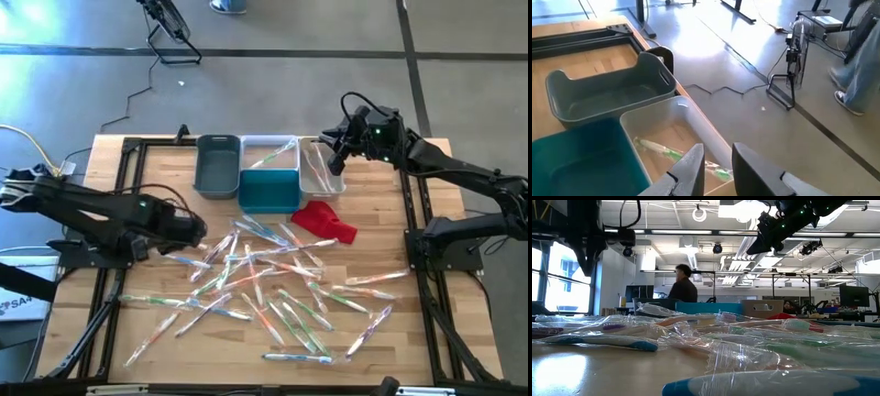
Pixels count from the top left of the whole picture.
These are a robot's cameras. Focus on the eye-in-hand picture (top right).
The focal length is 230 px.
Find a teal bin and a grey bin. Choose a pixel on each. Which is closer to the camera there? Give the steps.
Teal bin: at (585, 165), depth ≈ 36.8 cm
Grey bin: at (607, 94), depth ≈ 48.0 cm
Depths: 36.8 < 48.0
Closer to the camera: teal bin
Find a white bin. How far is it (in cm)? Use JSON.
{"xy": [673, 144], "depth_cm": 41.5}
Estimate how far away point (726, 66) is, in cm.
223.4
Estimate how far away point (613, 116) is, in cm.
36.0
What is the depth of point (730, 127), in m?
1.662
